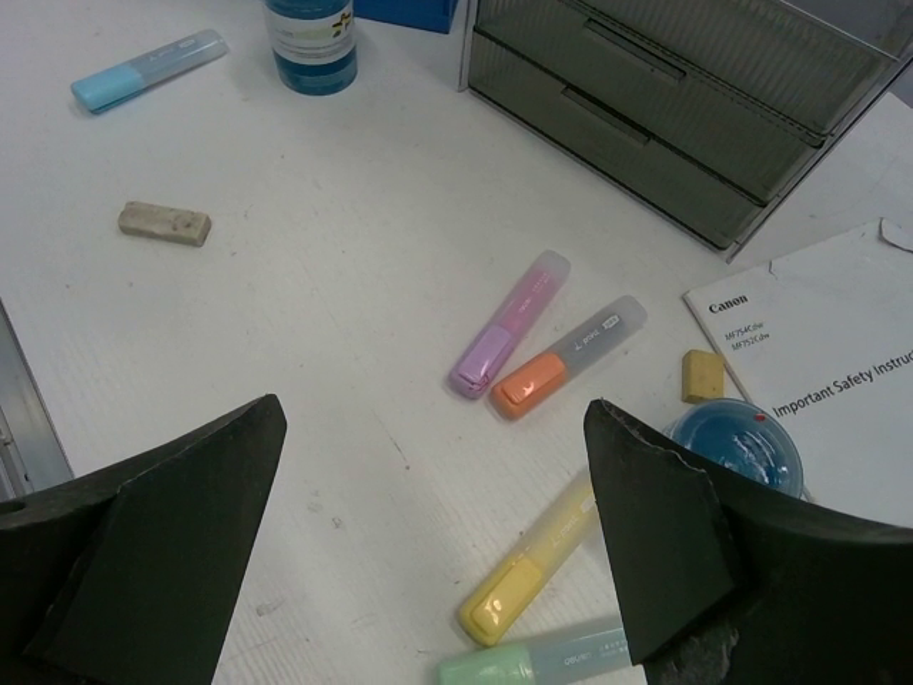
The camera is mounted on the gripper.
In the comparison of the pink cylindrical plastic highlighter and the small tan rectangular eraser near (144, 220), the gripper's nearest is the pink cylindrical plastic highlighter.
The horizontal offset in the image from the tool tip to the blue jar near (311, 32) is 0.099m left.
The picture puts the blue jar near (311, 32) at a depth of 0.392m.
